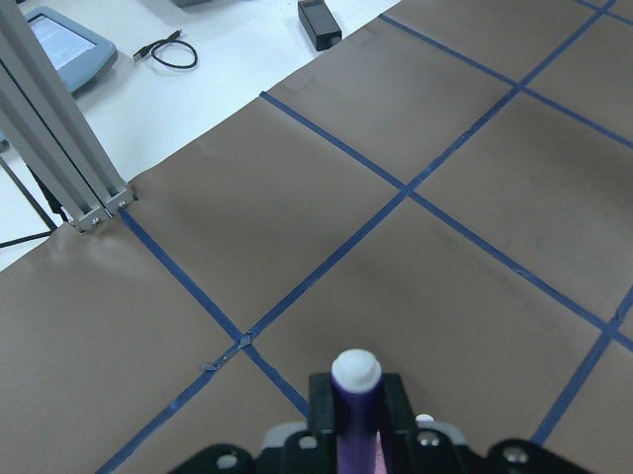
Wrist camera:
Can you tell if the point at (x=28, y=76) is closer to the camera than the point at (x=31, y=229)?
yes

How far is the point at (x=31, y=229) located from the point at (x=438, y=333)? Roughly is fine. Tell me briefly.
49 centimetres or so.

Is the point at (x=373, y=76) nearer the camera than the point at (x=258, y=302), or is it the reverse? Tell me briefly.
The point at (x=258, y=302), by the look of it.

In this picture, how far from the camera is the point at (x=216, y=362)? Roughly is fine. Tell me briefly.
Around 42 centimetres.

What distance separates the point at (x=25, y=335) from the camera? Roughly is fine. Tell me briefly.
Estimated at 43 centimetres.

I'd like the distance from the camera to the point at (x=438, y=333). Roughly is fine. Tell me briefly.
Somewhere near 43 centimetres.

